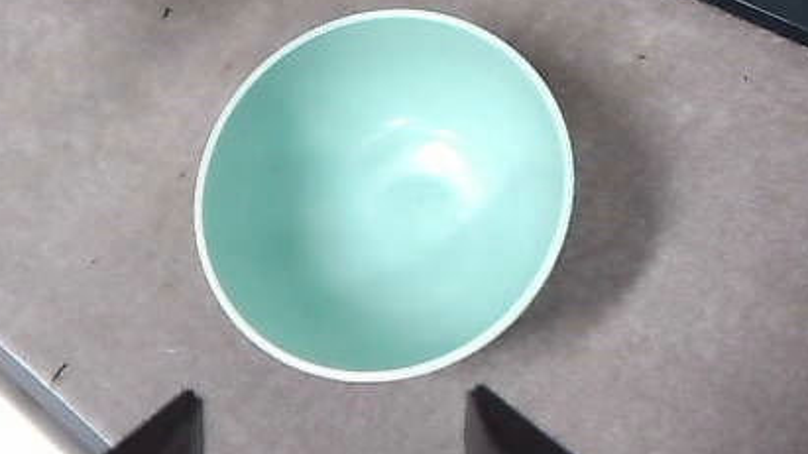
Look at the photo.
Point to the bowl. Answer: (x=384, y=195)
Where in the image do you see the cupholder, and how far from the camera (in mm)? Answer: Cupholder not found.
